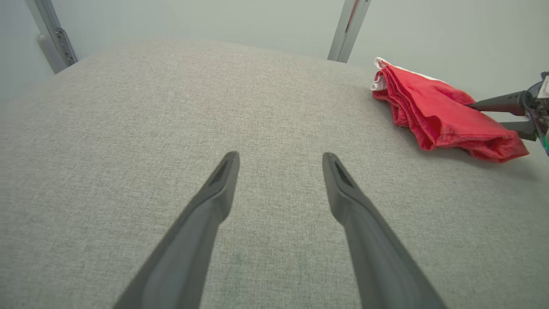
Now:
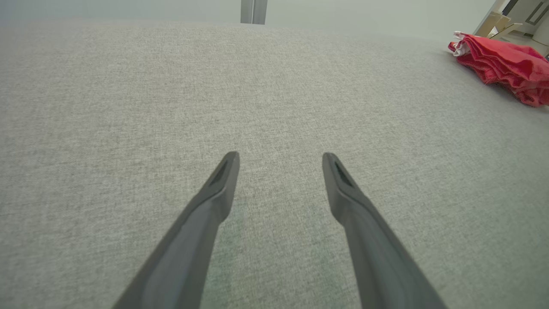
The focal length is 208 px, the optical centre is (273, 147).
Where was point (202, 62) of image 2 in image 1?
[313, 83]
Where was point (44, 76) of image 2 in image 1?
[227, 74]
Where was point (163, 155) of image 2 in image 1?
[294, 127]
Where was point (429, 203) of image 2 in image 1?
[460, 199]
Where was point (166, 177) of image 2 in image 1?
[297, 137]
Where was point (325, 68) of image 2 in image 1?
hidden
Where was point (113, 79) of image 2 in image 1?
[264, 83]
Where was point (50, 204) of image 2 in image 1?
[242, 134]
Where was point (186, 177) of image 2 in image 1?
[307, 140]
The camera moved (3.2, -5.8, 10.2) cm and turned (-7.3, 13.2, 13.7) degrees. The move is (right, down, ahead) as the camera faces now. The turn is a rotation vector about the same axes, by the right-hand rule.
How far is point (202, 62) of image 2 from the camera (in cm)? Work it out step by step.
Same point in image 1: (313, 83)
Lens distortion: small
Corrected for the turn = (313, 83) rotated by (7.3, -13.2, -13.7) degrees = (246, 51)
Shift in x = 246 - 202 = 44 px
Pixels from centre = 246 - 273 = -27 px
Depth = (focal length * move right - pixels from centre * move ahead) / shift = (208 * 3.2 - (-27) * 10.2) / 44 = (665.6 - (-275.4)) / 44 = 941 / 44 = 21.4 cm
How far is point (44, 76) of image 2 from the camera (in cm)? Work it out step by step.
Same point in image 1: (227, 74)
Lens distortion: too large to triangulate
Depth: about 16.7 cm
